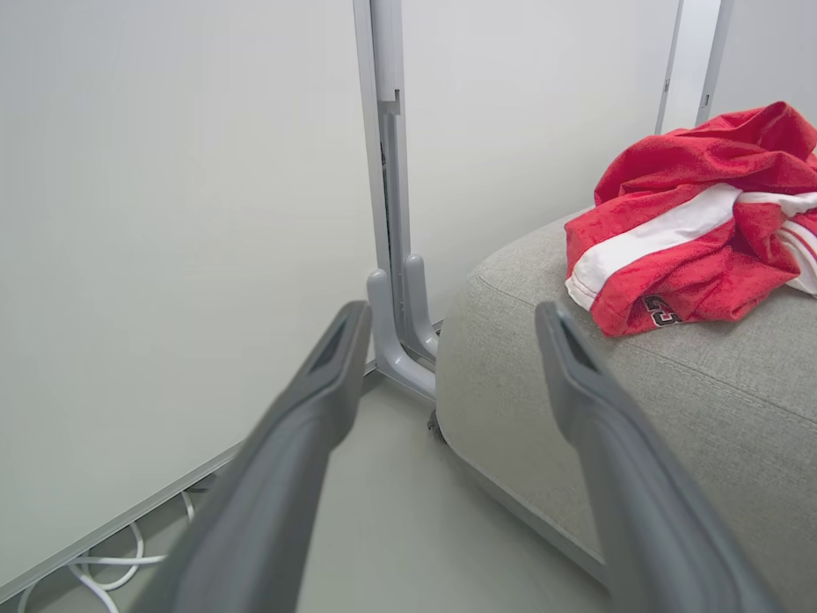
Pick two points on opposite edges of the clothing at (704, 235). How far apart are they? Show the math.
Real size: about 15.7 cm
Endpoints: (678, 130), (725, 319)
Apparent size = sqrt((725 - 678)^2 + (319 - 130)^2) = 195 px
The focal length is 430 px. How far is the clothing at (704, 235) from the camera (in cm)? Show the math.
Distance = focal length * real size / apparent size = 430 * 15.7 / 195 = 34.6 cm
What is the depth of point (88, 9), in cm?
34.6
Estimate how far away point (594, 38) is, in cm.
97.0
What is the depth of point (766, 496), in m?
0.275
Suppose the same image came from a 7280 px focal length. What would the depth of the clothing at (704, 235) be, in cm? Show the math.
Distance = focal length * real size / apparent size = 7280 * 15.7 / 195 = 586.1 cm
